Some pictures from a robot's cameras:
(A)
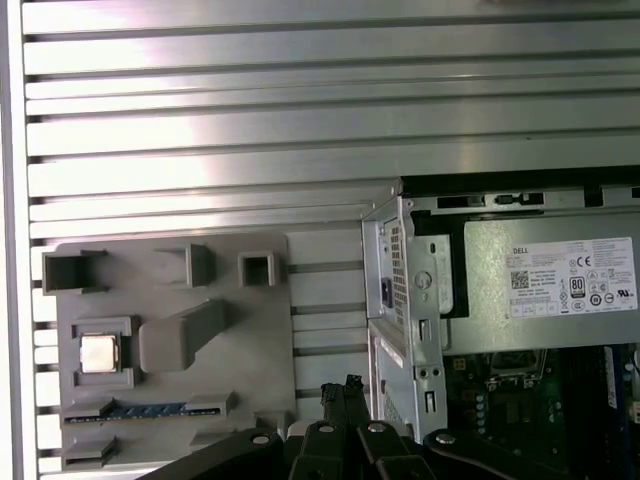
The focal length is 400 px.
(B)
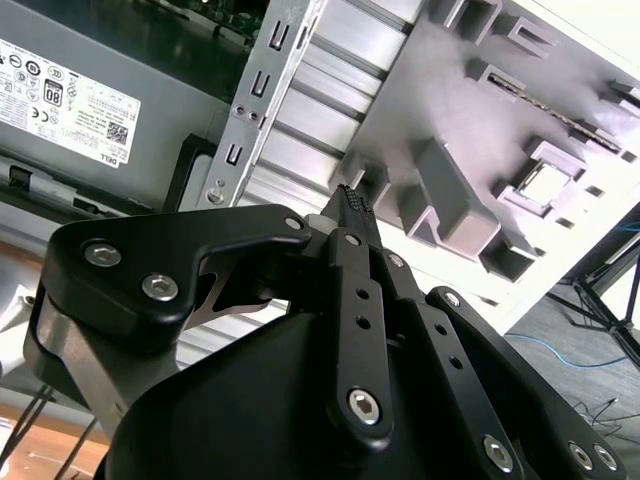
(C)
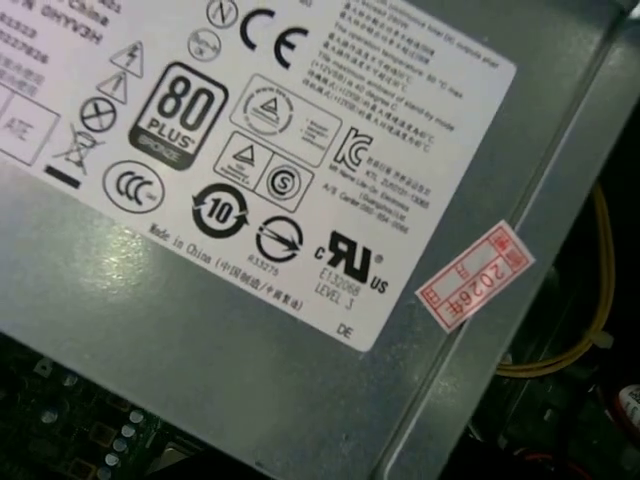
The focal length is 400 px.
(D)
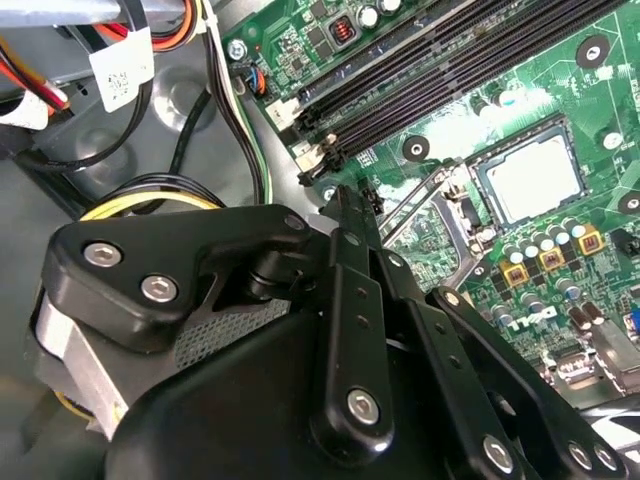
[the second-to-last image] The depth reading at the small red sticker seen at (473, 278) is 5.1 centimetres.
